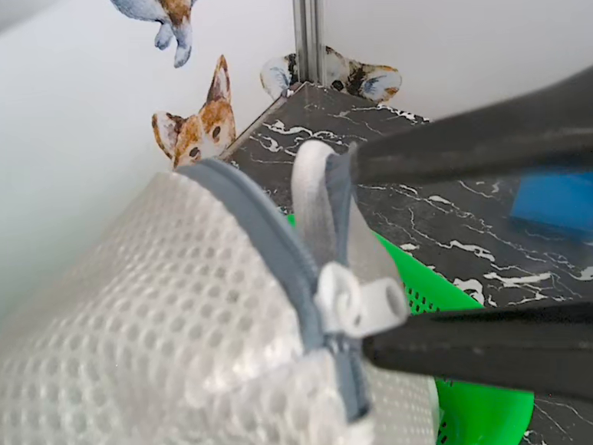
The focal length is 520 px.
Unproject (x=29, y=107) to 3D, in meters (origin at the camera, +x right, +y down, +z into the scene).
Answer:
(-0.234, -0.097, 0.487)

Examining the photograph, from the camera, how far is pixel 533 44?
25.74 inches

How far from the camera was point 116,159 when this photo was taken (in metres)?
0.594

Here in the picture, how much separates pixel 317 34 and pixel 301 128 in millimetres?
173

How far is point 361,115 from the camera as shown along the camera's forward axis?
775 millimetres

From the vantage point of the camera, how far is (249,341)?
86 mm

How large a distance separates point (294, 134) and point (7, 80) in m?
0.376

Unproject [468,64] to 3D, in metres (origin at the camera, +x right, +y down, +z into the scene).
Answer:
(0.254, -0.219, 0.722)

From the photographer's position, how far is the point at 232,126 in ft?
2.475

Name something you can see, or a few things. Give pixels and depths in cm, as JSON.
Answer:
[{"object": "laundry bag", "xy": [115, 386], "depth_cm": 9.1}]

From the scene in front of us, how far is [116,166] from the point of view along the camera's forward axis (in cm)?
59.7

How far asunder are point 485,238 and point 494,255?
0.99 inches

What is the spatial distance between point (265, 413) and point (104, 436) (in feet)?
0.091

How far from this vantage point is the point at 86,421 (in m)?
0.092

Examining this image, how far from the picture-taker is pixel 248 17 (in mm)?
707
